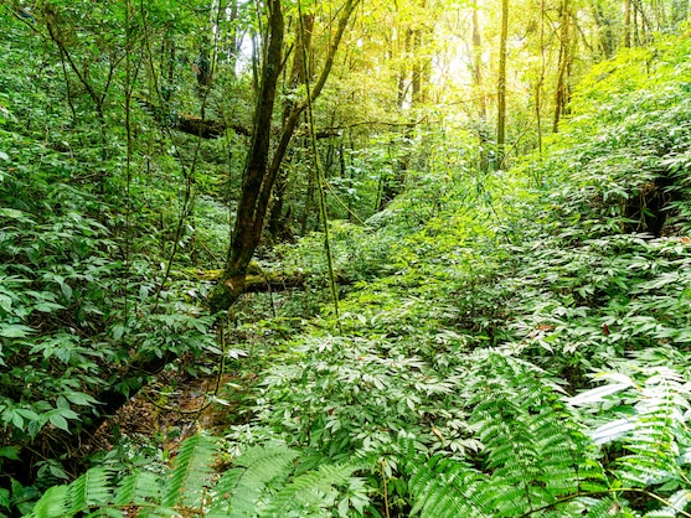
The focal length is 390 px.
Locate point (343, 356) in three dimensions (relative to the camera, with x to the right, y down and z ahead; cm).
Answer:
(-2, 58, 232)

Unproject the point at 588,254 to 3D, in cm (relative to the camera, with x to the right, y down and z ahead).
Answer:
(195, -3, 314)

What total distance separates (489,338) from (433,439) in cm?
134

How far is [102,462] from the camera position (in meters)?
2.56

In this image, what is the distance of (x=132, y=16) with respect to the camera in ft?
11.6

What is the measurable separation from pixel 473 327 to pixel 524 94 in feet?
45.5

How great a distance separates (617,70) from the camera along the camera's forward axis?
7648 millimetres

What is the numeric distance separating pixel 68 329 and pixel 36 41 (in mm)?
4280

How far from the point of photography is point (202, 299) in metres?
3.69

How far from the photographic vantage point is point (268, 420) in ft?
7.93

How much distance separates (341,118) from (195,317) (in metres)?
6.99

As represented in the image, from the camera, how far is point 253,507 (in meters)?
0.97

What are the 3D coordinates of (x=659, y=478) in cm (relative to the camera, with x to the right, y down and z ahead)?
(83, 58, 104)

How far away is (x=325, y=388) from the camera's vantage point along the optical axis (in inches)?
85.8

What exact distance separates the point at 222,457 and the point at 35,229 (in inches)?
80.0

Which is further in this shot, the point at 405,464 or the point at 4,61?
the point at 4,61

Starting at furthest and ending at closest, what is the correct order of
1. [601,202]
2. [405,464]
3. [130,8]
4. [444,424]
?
1. [601,202]
2. [130,8]
3. [444,424]
4. [405,464]

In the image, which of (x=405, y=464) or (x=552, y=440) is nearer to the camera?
(x=552, y=440)

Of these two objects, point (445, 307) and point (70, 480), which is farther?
point (445, 307)

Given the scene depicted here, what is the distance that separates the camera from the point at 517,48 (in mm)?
10955

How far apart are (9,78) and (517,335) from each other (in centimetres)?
555

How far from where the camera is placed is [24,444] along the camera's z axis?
7.92 ft

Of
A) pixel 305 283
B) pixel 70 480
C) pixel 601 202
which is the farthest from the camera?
pixel 305 283
